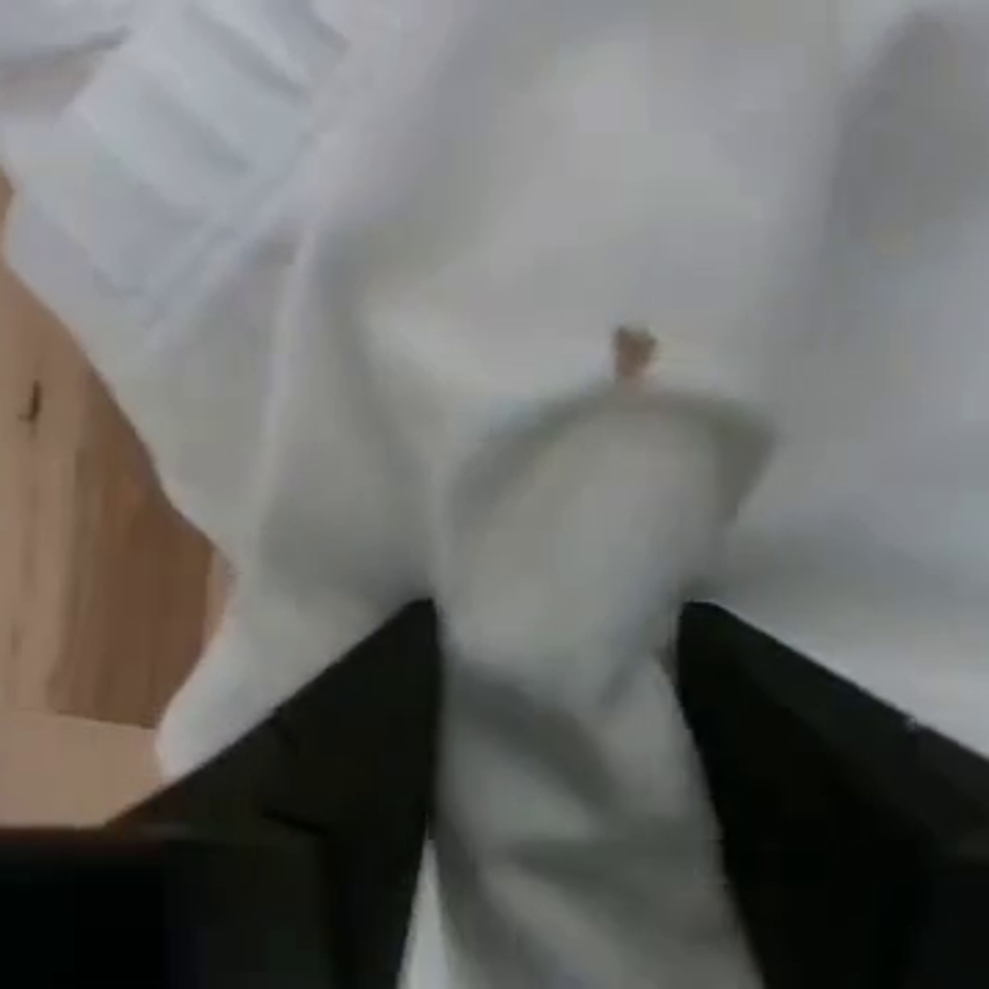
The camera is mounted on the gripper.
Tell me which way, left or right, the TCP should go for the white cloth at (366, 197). That's left.
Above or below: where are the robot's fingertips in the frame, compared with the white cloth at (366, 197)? In the frame, the robot's fingertips are below the white cloth at (366, 197).
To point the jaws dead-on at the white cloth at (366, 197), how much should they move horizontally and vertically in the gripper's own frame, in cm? It's 2.2 cm to the left and 5.4 cm up.
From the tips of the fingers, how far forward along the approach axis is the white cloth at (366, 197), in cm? Still 0.6 cm.
